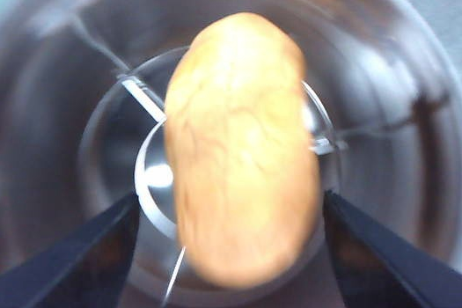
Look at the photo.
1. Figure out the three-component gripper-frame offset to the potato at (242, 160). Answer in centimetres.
right: 0.2, up: 2.4 and back: 1.5
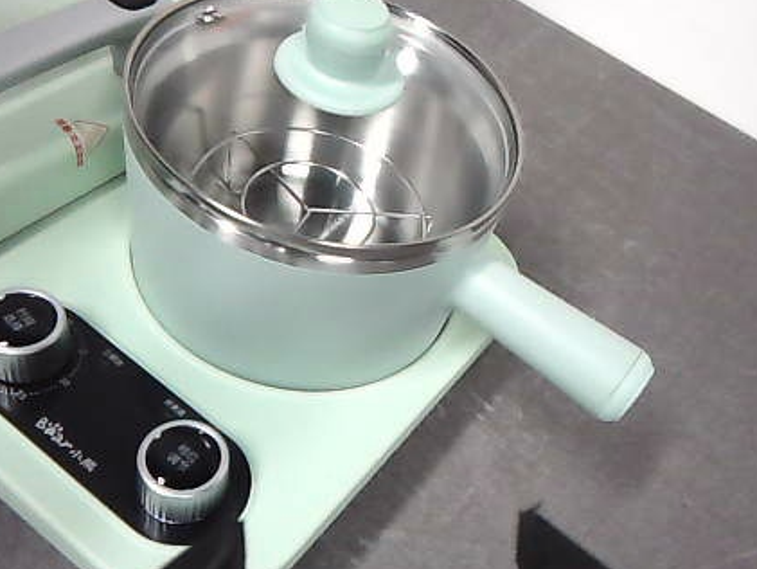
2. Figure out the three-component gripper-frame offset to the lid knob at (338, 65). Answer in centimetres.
left: 1.5, up: 6.1 and forward: 20.3
